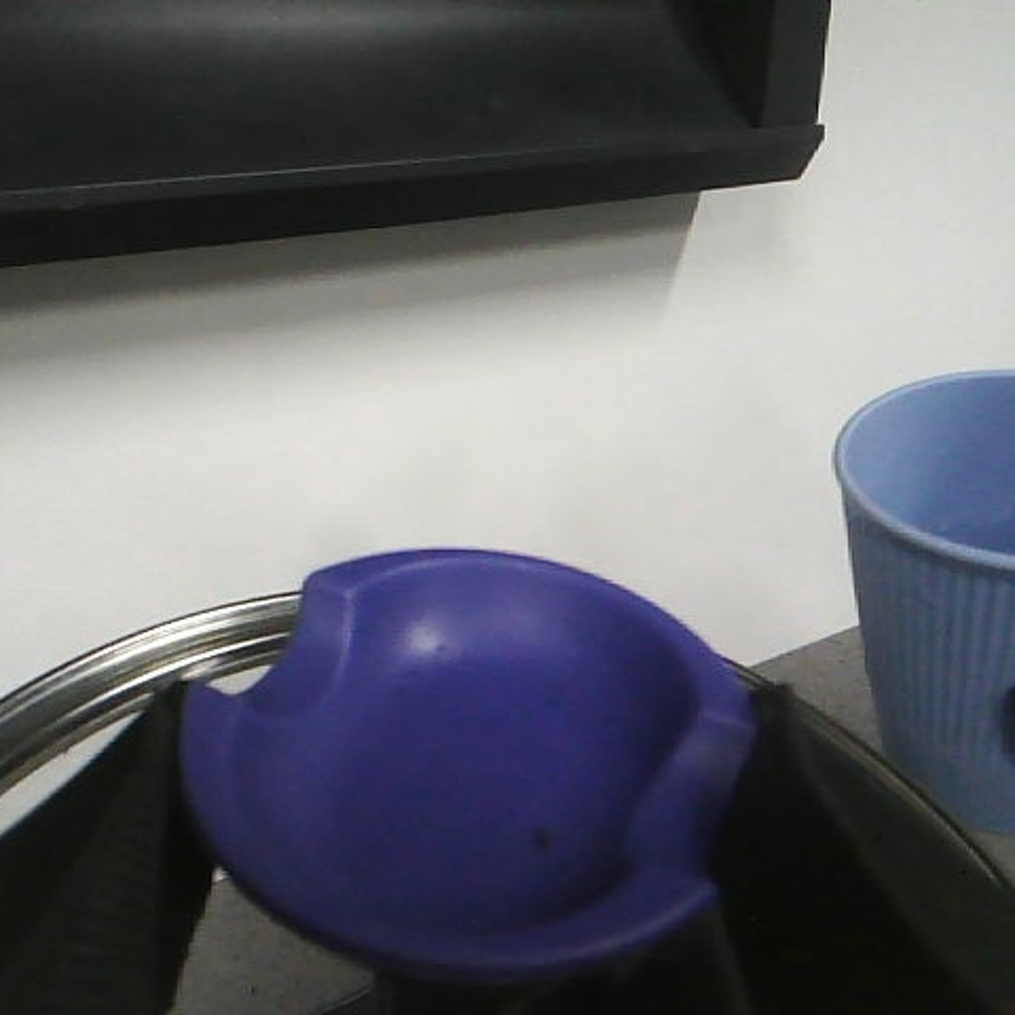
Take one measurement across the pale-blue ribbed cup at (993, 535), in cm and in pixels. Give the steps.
Actual size ≈ 12.3 cm
Edge pixels: (993, 373), (993, 829)
Size in the image = 829 − 373 = 456 px
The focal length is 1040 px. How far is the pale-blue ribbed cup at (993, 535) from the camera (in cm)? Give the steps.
Depth = focal length × actual size / size in the image = 1040 × 12.3 / 456 = 28.1 cm
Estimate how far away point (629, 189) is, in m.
0.420
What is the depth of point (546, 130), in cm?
40.3
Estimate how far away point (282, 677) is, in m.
0.123
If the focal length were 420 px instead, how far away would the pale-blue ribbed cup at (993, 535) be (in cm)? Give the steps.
Depth = focal length × actual size / size in the image = 420 × 12.3 / 456 = 11.3 cm
